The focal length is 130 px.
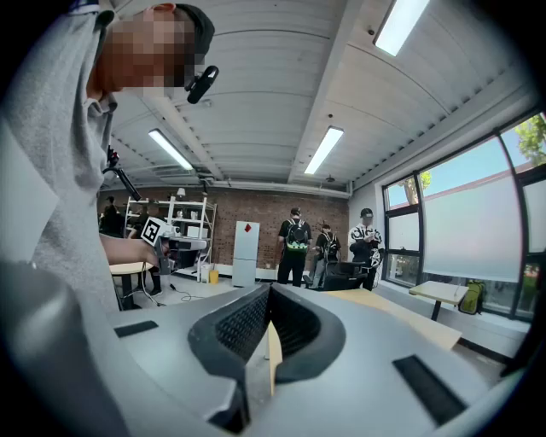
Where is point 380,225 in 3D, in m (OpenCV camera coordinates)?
(2.618, 0.137, 2.536)

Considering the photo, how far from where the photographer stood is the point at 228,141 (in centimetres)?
222.8

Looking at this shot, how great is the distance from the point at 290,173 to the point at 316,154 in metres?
1.203

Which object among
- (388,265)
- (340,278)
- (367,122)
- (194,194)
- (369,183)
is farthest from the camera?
(194,194)

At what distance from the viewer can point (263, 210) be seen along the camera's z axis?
143.41 inches

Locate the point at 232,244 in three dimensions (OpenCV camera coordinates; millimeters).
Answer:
(-1077, 680, 3456)

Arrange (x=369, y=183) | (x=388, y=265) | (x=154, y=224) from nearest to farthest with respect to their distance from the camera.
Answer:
(x=154, y=224) < (x=388, y=265) < (x=369, y=183)

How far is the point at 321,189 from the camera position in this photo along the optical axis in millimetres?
3390

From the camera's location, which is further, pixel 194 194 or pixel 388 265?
pixel 194 194

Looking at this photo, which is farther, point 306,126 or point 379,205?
point 379,205

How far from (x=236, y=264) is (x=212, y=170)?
2.430m

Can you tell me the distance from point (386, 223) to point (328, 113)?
108.19 inches

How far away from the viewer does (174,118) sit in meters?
1.401

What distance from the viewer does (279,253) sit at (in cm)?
347.5

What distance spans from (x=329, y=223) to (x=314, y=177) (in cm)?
143.1

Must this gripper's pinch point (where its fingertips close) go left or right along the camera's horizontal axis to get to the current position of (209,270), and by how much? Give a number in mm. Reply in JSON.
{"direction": "left", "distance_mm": 1467}

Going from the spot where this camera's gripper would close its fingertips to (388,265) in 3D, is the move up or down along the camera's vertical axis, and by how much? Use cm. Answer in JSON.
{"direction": "down", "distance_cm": 101.6}

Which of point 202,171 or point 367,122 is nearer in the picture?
point 367,122

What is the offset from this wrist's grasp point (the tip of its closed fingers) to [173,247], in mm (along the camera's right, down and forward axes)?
(-293, 30, 230)

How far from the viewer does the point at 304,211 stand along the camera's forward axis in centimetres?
368.5

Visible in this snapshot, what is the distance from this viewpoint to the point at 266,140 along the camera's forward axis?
218.1 centimetres

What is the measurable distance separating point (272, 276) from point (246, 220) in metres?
1.715

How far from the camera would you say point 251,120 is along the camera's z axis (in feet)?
5.677

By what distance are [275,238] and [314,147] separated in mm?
2445

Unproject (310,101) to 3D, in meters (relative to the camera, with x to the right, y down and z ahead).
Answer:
(0.512, -1.562, 1.312)

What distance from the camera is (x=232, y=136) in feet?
6.921

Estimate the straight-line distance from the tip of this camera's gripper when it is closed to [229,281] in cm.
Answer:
343.8
